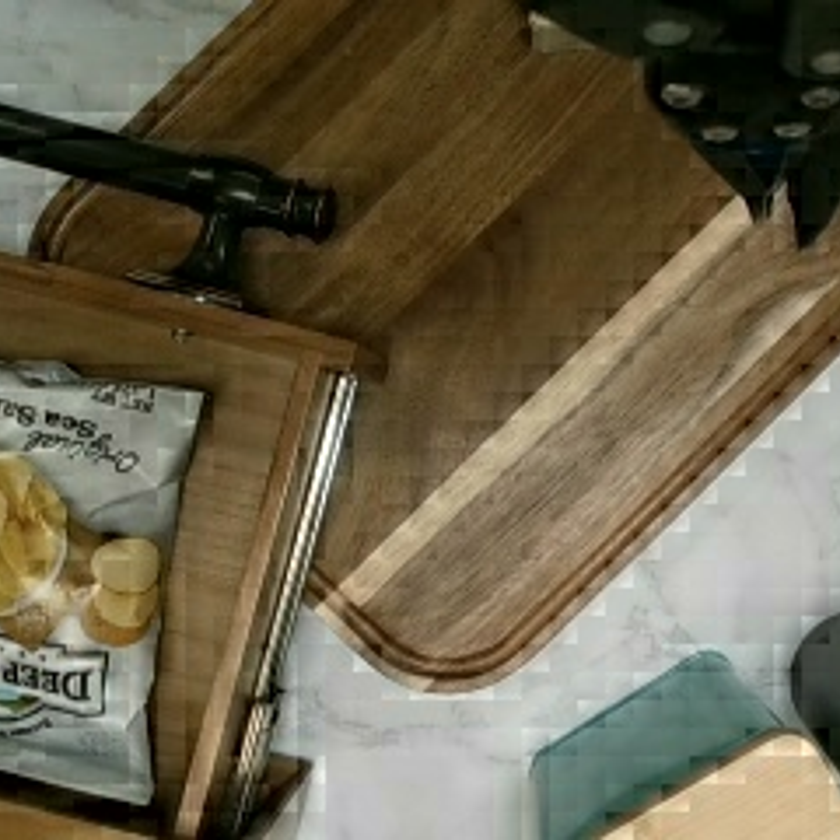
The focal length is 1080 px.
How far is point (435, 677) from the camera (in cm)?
51.6
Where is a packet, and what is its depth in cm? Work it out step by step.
Pixel: (47, 495)
Edge pixels: (5, 773), (67, 368)
Size in pixels = √((67 − 5)² + (773 − 368)²) = 410 px
Real size ≈ 16.8 cm
Depth = focal length × real size / size in pixels = 1080 × 16.8 / 410 = 44.3 cm
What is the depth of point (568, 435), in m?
0.52
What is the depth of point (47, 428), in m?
0.45
